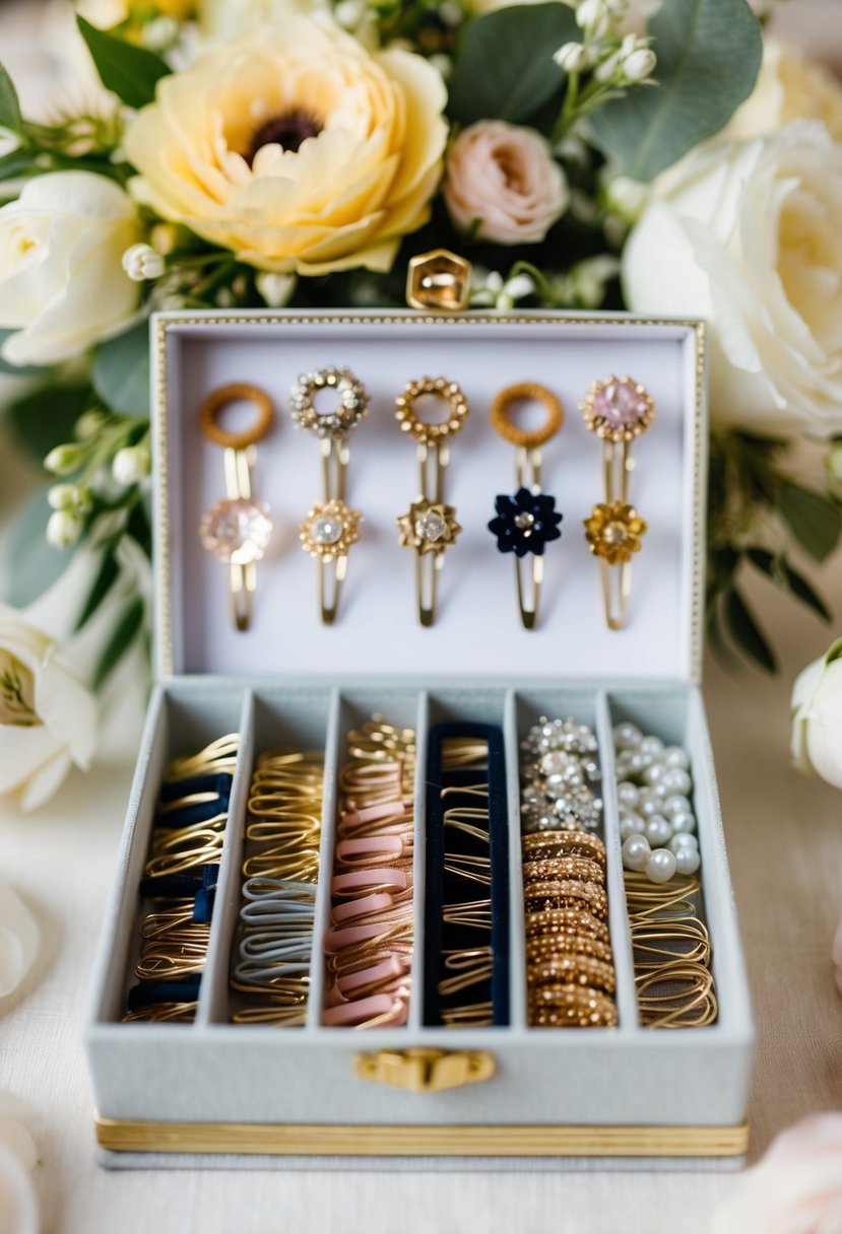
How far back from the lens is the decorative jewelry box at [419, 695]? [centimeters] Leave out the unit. 54.1
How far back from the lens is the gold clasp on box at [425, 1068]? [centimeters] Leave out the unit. 43.4
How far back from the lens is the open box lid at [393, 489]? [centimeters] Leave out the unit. 55.5
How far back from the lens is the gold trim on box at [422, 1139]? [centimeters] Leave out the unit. 45.4
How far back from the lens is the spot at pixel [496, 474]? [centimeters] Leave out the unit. 55.3
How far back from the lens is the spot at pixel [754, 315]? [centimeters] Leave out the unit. 51.1
